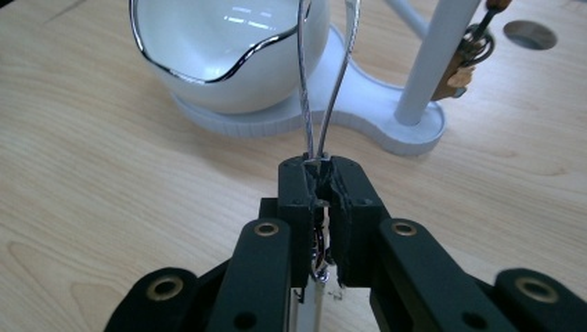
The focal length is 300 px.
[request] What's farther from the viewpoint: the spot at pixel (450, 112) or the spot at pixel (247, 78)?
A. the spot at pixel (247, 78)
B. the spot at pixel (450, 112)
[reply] B
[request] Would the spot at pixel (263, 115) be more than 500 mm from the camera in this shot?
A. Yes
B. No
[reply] B
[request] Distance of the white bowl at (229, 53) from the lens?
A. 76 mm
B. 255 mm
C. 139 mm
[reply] B
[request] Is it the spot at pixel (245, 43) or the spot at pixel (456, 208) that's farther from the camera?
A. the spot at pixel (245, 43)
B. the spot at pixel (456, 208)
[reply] A
